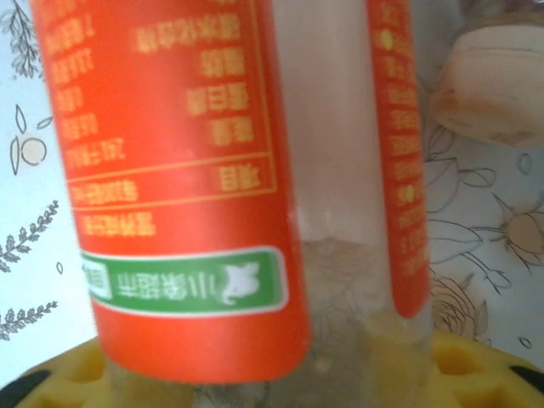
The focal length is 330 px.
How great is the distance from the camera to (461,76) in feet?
0.243

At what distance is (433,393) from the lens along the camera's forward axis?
55 millimetres

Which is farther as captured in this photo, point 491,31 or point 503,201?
point 503,201

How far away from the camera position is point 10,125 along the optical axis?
0.092 metres

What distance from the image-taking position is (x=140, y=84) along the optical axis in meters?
0.044

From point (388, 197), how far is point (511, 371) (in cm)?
3.9

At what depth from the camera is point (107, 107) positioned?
4.6 centimetres

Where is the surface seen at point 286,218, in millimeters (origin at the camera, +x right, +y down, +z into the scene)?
(2, 2, 48)

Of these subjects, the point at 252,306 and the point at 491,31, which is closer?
the point at 252,306

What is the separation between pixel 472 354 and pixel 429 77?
0.074m

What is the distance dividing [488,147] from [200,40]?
0.295ft

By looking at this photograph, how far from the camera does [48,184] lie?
92 millimetres

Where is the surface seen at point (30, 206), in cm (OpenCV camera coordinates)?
(-6.9, 0.1, 9.2)

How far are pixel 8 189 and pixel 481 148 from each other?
13.6 cm

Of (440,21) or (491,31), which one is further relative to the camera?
(440,21)

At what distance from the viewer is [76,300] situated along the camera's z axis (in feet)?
0.304

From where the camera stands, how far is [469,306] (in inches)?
3.80
